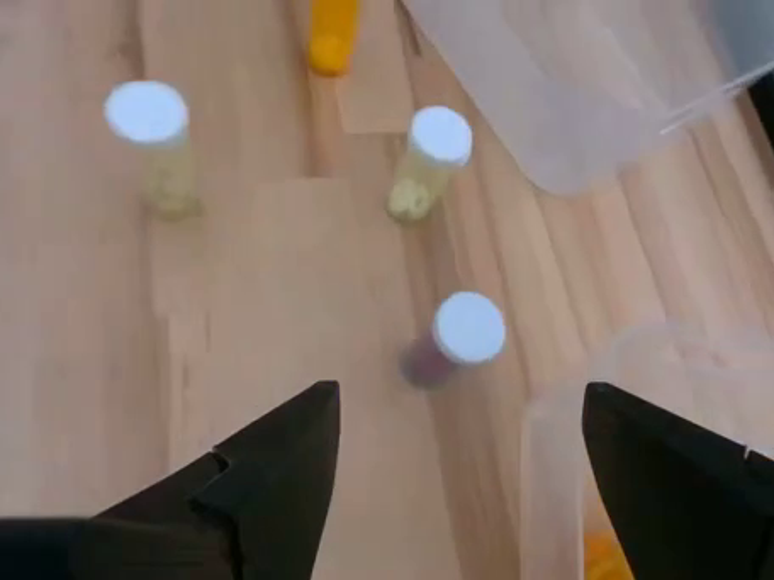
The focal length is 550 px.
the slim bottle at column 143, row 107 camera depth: 19 cm
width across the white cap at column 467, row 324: 3 cm
